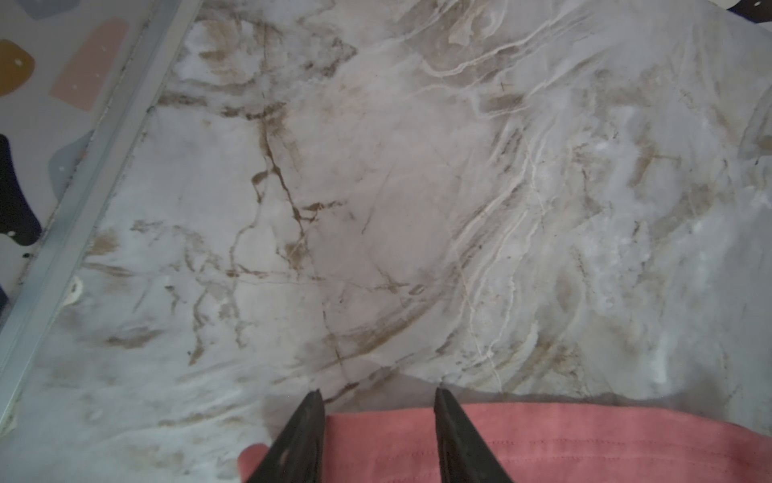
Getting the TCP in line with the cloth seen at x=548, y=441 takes 74mm to the right and 34mm down.
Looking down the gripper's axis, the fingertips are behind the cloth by 9mm.
